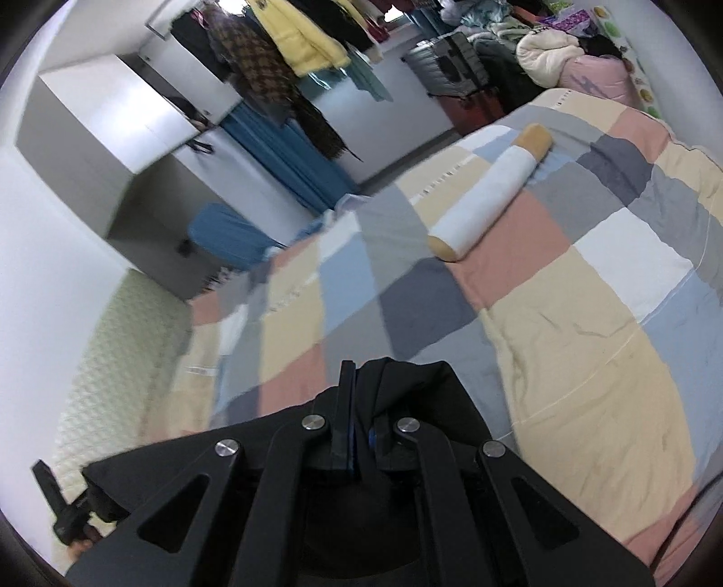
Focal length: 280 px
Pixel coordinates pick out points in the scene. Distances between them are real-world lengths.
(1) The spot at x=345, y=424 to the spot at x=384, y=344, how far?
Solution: Roughly 0.432 metres
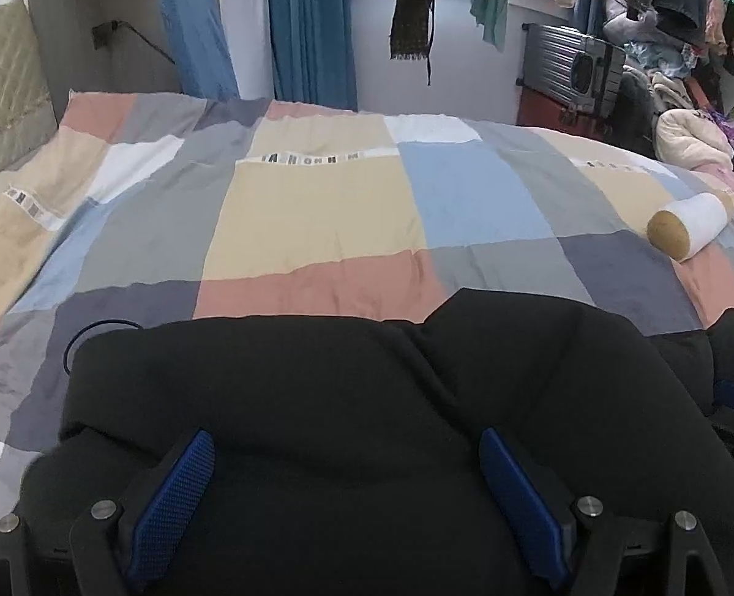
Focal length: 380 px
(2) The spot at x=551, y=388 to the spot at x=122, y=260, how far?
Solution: Roughly 0.423 metres
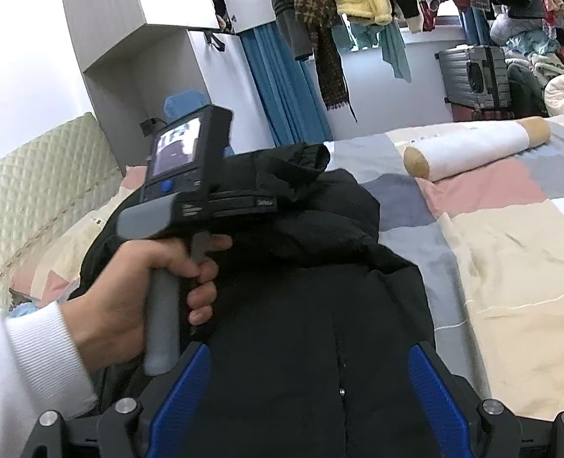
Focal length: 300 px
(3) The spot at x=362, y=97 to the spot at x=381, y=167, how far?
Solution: Roughly 1.783 metres
